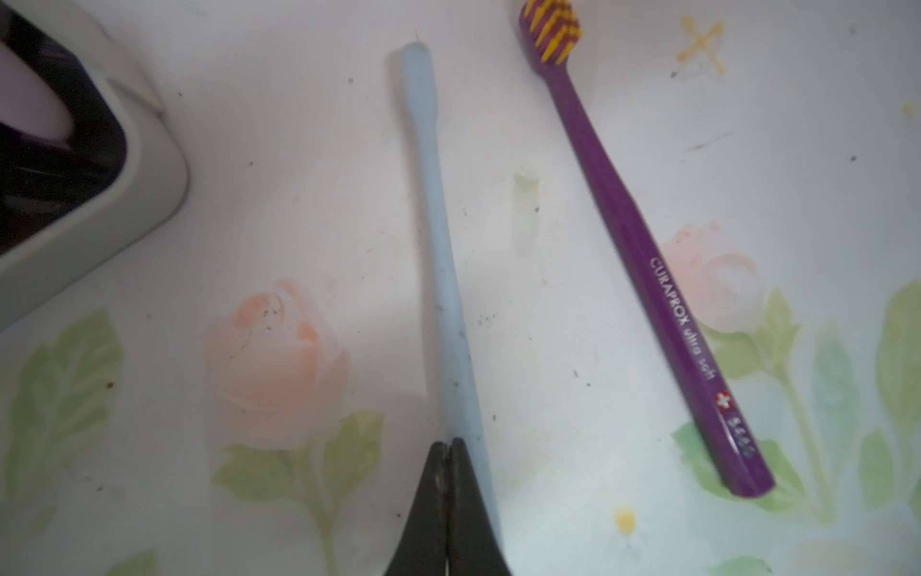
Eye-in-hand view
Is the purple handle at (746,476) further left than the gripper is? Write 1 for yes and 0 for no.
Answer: 0
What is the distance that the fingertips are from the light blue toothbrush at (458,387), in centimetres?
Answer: 2.2 centimetres
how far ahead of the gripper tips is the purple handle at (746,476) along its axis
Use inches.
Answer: 0.2 inches
